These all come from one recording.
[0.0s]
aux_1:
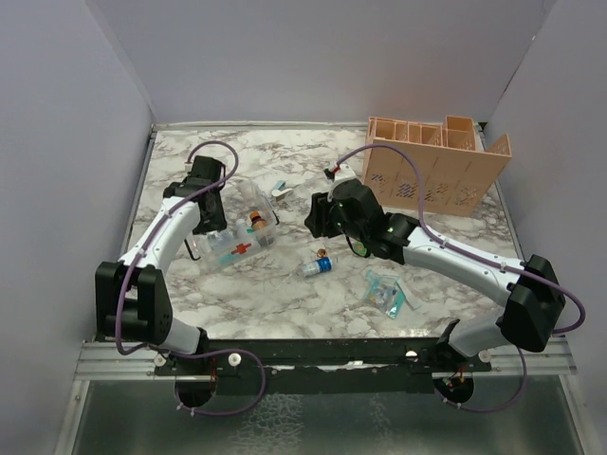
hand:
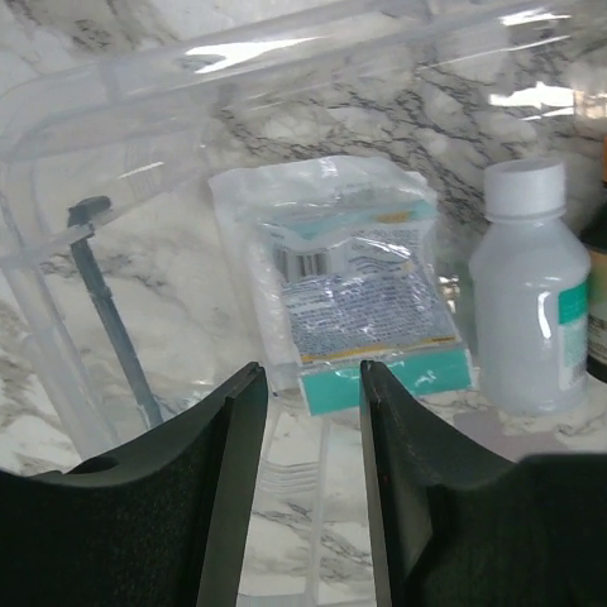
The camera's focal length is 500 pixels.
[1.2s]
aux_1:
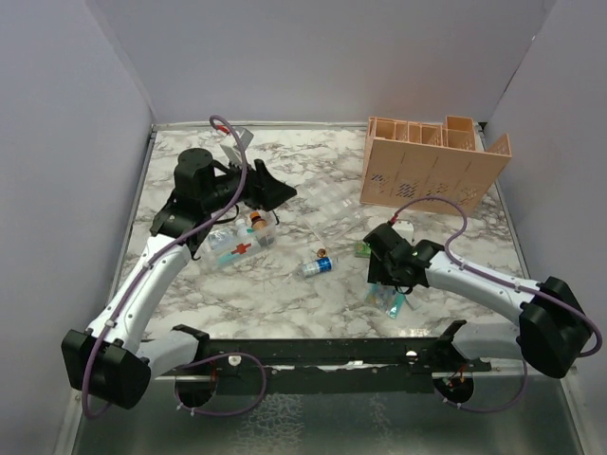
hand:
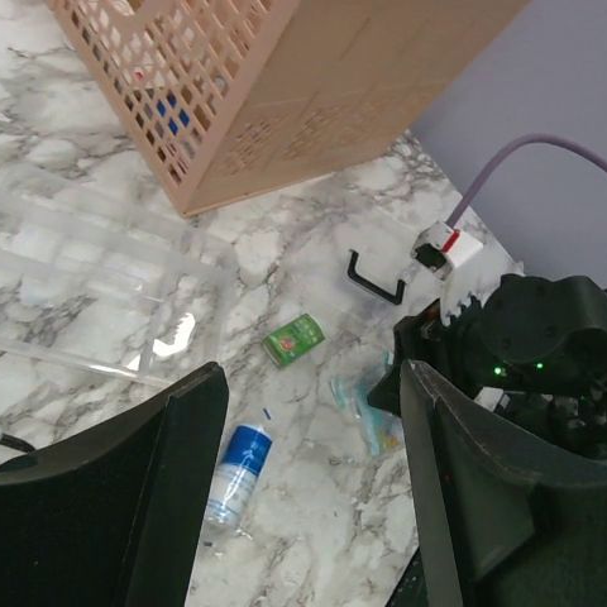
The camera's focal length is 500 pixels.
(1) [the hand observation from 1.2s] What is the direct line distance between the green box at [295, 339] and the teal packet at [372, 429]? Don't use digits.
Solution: thirteen centimetres
